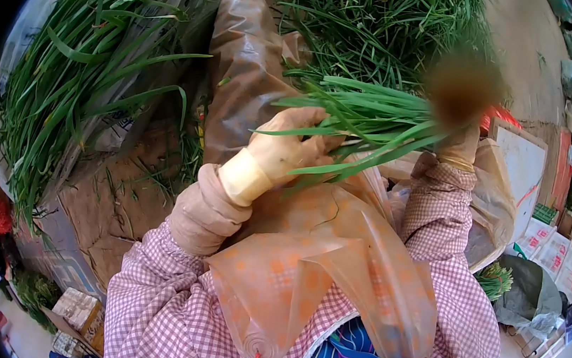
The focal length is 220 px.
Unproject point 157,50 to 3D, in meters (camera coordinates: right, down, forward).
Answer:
(-0.207, -0.207, 0.254)

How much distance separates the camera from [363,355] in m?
0.108

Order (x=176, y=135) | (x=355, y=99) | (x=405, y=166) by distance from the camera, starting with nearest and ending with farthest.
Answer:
(x=355, y=99), (x=405, y=166), (x=176, y=135)

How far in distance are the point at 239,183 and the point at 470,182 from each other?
311 millimetres

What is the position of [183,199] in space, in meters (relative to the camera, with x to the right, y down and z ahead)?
(-0.106, 0.020, 0.205)

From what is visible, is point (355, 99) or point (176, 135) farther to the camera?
point (176, 135)

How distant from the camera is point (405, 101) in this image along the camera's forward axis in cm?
21.3

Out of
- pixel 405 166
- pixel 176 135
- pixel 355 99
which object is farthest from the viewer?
pixel 176 135

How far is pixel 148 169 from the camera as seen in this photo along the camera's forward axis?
0.561 m

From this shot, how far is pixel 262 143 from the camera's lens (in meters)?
0.205

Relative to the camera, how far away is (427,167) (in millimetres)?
295

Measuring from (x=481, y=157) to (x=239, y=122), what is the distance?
1.609ft

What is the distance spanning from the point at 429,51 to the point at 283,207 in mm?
651

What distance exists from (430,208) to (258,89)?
1.045 ft

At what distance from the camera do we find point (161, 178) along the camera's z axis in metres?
0.573

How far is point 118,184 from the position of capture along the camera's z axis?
0.565 metres

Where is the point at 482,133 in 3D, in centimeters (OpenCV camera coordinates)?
(44.8, -11.5, 33.3)

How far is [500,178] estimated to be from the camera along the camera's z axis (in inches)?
10.70

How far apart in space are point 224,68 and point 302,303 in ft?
1.150

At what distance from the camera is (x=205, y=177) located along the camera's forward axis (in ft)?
0.694

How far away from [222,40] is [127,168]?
49.9 centimetres
